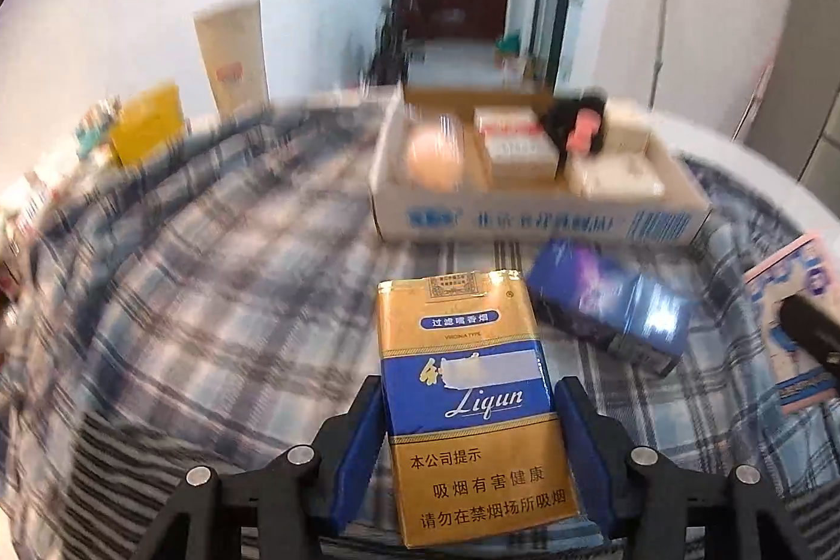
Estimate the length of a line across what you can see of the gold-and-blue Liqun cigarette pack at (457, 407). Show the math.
Real size ≈ 4.9 cm
Edges: (386, 415), (552, 397)
Size in pixels = √((552 - 386)² + (415 - 397)²) = 167 px
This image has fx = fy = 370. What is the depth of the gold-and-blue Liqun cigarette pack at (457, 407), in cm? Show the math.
Distance from the camera = focal length · real size / size in pixels = 370 · 4.9 / 167 = 10.9 cm
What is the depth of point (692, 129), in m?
0.452
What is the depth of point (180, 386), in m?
0.154
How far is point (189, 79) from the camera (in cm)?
61.5
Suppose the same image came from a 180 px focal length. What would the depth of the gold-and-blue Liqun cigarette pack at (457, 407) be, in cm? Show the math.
Distance from the camera = focal length · real size / size in pixels = 180 · 4.9 / 167 = 5.3 cm
